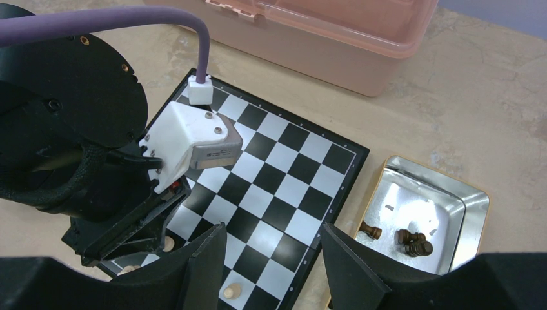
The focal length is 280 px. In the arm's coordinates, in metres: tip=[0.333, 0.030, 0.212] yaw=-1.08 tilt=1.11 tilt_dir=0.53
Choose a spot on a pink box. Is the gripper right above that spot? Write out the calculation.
Pink box: pixel (344, 41)
Spot straight below the gripper: (286, 250)
Offset right in the picture ≈ 0.070 m
Offset up in the picture ≈ 0.205 m
Picture right, in the arm's axes = (cos(yaw), sin(yaw)) = (cos(-1.08), sin(-1.08)) = (0.471, -0.882)
Picture up, in the arm's axes = (-sin(yaw), cos(yaw)) = (0.882, 0.471)
Move = offset right * picture right + offset up * picture up = 0.070 * (0.471, -0.882) + 0.205 * (0.882, 0.471) = (0.214, 0.035) m
New position = tip + move = (0.333, 0.030) + (0.214, 0.035) = (0.547, 0.065) m
Length of the move = sqrt(0.214^2 + 0.035^2) = 0.217 m
Lined up (within 0.02 m)? 0.217 >= 0.02, so no
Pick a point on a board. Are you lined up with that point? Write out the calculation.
Board: pixel (274, 195)
Spot straight below the gripper: (286, 250)
Offset right in the picture ≈ -0.013 m
Offset up in the picture ≈ 0.064 m
Picture right, in the arm's axes = (cos(yaw), sin(yaw)) = (cos(-1.08), sin(-1.08)) = (0.471, -0.882)
Picture up, in the arm's axes = (-sin(yaw), cos(yaw)) = (0.882, 0.471)
Move = offset right * picture right + offset up * picture up = -0.013 * (0.471, -0.882) + 0.064 * (0.882, 0.471) = (0.050, 0.042) m
New position = tip + move = (0.333, 0.030) + (0.050, 0.042) = (0.383, 0.072) m
Length of the move = sqrt(0.050^2 + 0.042^2) = 0.065 m
Lined up (within 0.02 m)? 0.065 >= 0.02, so no
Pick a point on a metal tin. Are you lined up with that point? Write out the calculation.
Metal tin: pixel (424, 203)
Spot straight below the gripper: (286, 250)
Offset right in the picture ≈ 0.169 m
Offset up in the picture ≈ 0.053 m
Picture right, in the arm's axes = (cos(yaw), sin(yaw)) = (cos(-1.08), sin(-1.08)) = (0.471, -0.882)
Picture up, in the arm's axes = (-sin(yaw), cos(yaw)) = (0.882, 0.471)
Move = offset right * picture right + offset up * picture up = 0.169 * (0.471, -0.882) + 0.053 * (0.882, 0.471) = (0.126, -0.124) m
New position = tip + move = (0.333, 0.030) + (0.126, -0.124) = (0.459, -0.094) m
Length of the move = sqrt(0.126^2 + (-0.124)^2) = 0.177 m
Lined up (within 0.02 m)? 0.177 >= 0.02, so no
